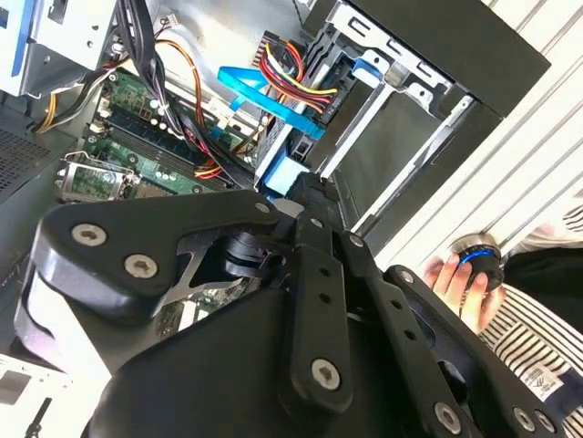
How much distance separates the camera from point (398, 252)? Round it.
19 inches
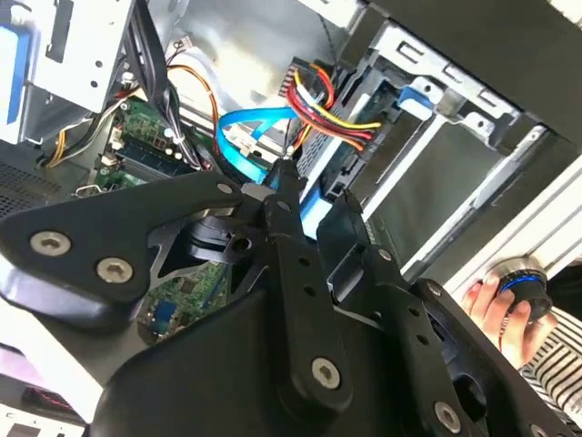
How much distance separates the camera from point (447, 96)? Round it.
7 inches
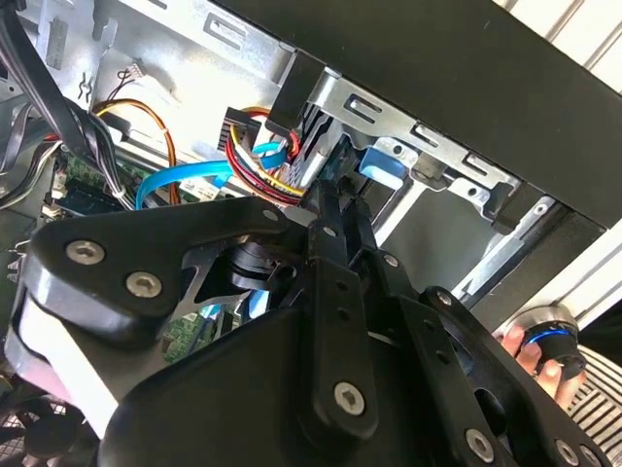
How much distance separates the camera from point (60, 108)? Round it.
7 inches
